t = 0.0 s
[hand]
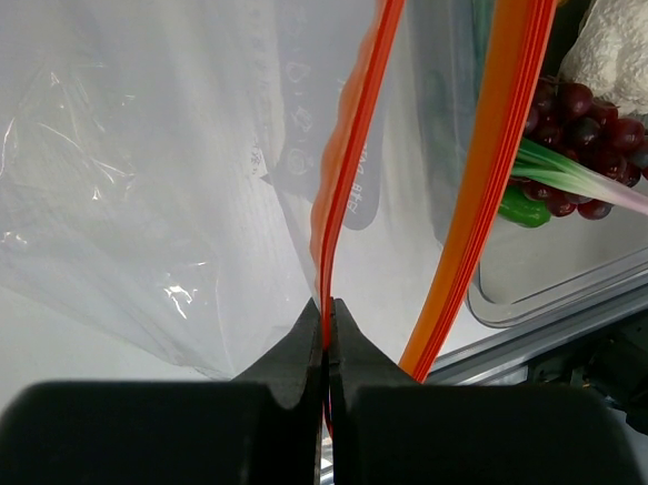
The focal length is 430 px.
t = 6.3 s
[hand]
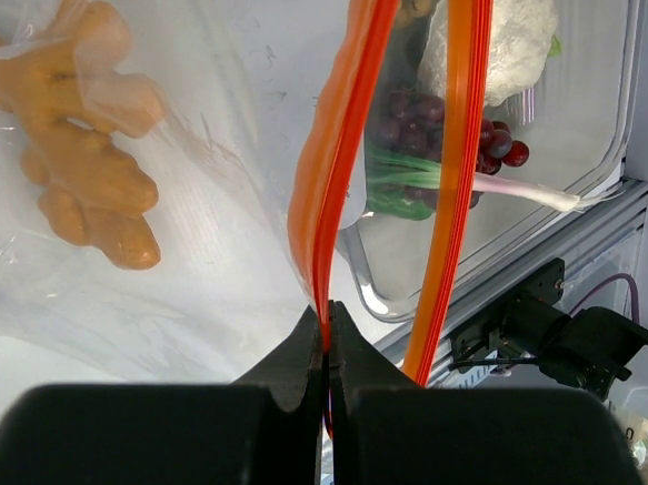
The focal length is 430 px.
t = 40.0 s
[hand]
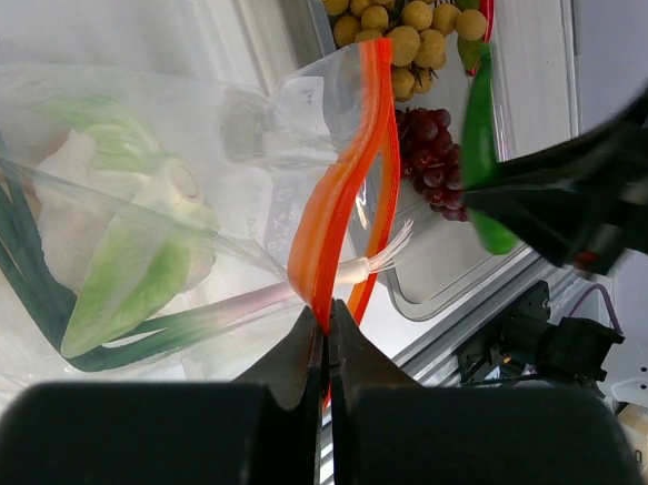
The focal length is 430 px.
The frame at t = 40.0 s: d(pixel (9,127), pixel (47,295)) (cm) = 11.1
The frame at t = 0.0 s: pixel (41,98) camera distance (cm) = 22.9
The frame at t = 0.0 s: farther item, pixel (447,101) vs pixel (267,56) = pixel (447,101)
